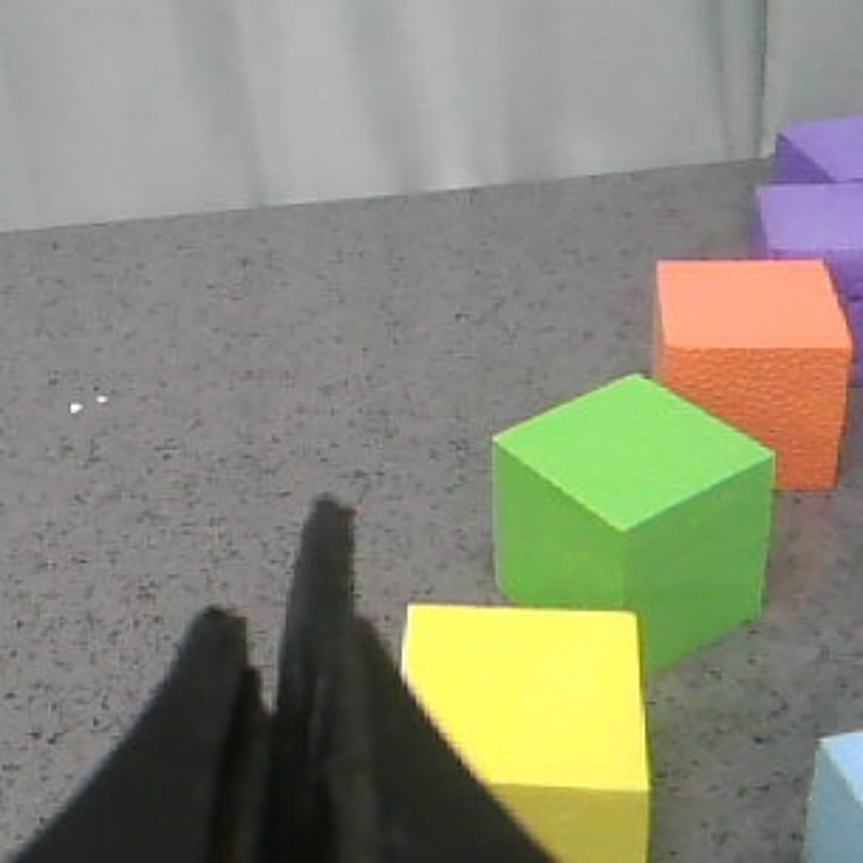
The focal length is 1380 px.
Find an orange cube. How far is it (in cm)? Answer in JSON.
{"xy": [751, 332], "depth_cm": 47.1}
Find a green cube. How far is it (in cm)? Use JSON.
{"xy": [629, 496], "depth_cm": 40.1}
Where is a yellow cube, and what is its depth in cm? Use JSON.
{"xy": [530, 688], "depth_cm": 34.3}
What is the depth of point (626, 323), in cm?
60.2
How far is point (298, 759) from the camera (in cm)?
11.0
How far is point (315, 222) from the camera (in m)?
0.719
